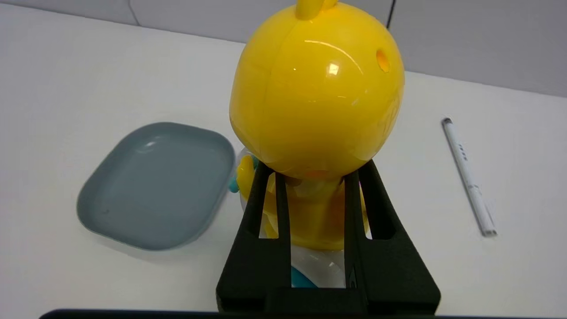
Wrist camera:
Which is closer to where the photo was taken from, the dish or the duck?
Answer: The duck
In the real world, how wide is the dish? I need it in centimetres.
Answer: About 13.1 cm
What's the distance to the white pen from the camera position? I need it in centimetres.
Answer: About 28.9 cm
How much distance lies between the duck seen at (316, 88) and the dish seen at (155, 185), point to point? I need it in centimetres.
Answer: About 26.6 cm
